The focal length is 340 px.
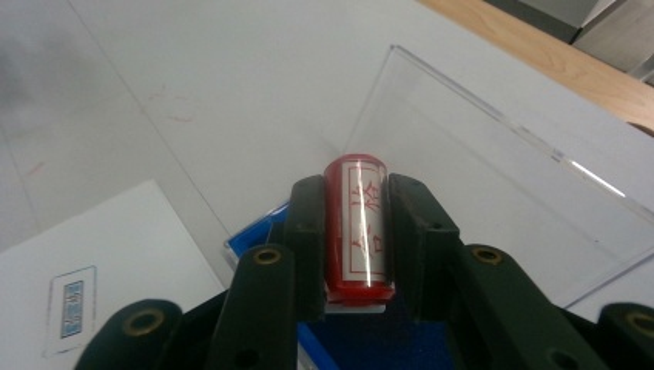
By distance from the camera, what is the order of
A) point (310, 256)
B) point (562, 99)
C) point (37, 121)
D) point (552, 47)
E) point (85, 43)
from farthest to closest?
1. point (552, 47)
2. point (85, 43)
3. point (562, 99)
4. point (37, 121)
5. point (310, 256)

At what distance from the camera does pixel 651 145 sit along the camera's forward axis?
256 millimetres

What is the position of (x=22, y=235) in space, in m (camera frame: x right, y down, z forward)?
(-0.188, 0.031, 0.206)

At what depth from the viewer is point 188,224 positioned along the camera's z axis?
212 millimetres

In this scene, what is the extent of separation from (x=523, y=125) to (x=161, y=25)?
34.5cm

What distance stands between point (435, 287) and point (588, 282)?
0.181m

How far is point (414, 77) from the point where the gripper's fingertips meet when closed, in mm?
93

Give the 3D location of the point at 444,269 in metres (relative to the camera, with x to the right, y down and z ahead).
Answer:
(0.026, 0.019, 0.074)

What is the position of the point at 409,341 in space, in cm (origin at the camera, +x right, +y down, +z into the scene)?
(4.0, 7.6, 16.2)

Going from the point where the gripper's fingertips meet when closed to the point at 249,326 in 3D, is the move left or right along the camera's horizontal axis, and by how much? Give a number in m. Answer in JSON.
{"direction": "left", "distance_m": 0.021}

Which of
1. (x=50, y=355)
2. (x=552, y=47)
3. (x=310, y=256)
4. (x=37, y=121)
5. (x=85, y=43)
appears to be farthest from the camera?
(x=552, y=47)

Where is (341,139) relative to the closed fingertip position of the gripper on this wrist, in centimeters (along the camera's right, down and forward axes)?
(0.3, -4.0, 14.1)

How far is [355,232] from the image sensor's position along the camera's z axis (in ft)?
0.296

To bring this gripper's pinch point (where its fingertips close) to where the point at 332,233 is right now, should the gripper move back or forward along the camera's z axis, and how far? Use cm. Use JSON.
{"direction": "back", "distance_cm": 2.1}

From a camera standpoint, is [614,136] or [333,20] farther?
[333,20]

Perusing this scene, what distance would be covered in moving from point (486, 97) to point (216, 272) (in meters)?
0.251

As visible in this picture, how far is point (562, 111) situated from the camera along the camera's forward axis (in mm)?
275

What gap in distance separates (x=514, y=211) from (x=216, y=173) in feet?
0.666

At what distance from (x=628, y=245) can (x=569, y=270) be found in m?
0.047

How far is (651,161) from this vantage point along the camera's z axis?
0.248 metres

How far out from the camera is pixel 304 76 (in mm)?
292

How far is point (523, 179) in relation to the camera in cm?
23.5

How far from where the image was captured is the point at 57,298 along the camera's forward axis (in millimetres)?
184

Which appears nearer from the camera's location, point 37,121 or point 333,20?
point 37,121

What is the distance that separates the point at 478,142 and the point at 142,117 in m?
0.260

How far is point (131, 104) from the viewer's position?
0.884ft

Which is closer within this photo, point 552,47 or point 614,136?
point 614,136
